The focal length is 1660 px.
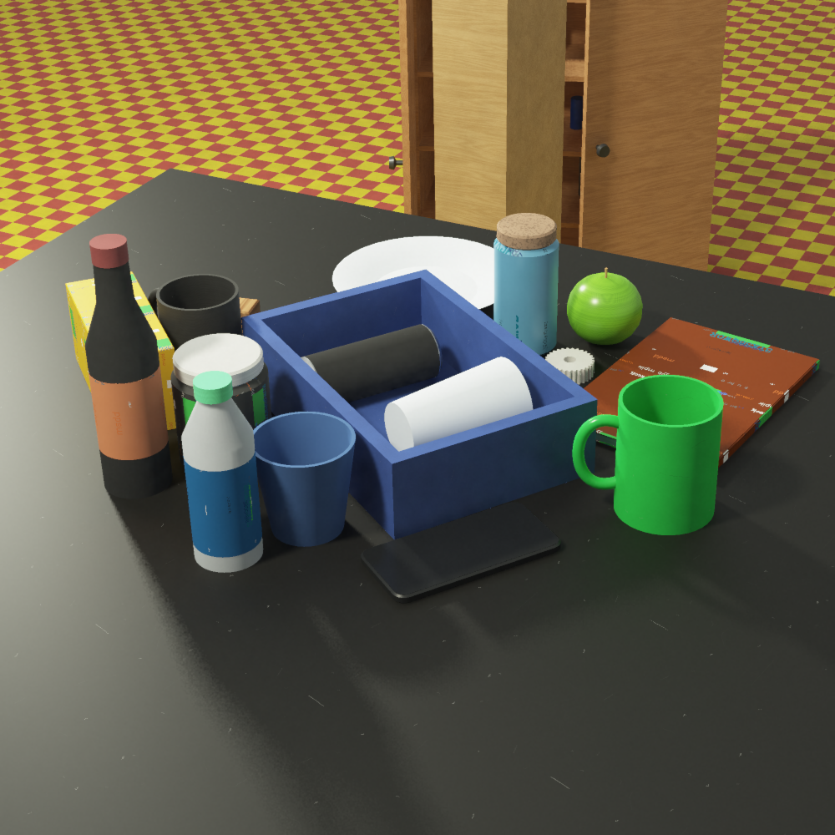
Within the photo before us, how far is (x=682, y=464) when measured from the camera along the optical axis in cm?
133.7

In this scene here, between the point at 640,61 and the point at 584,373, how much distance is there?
1.83m

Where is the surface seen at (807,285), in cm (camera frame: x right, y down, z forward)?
(87.4, -29.4, 370.4)

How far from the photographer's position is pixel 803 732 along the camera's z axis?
45.78 inches

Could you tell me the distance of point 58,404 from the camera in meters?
1.58

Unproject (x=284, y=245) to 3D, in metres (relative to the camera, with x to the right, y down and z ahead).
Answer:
(-0.151, -0.194, 1.875)

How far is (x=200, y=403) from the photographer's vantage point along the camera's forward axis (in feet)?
4.20

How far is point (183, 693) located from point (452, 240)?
2.513ft

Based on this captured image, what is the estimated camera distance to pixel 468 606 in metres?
1.29

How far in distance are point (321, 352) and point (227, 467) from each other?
0.905 feet

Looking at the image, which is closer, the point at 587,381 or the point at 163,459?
the point at 163,459

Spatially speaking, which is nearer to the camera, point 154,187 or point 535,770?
point 535,770

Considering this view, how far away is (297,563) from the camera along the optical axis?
1349 millimetres

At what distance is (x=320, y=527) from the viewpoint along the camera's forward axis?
53.49 inches

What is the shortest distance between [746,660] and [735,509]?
20.1cm

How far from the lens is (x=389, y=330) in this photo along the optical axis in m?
1.64

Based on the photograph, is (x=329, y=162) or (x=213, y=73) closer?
(x=329, y=162)

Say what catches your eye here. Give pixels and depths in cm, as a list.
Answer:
- mug [661,456]: 133.4 cm
- cup [305,490]: 132.9 cm
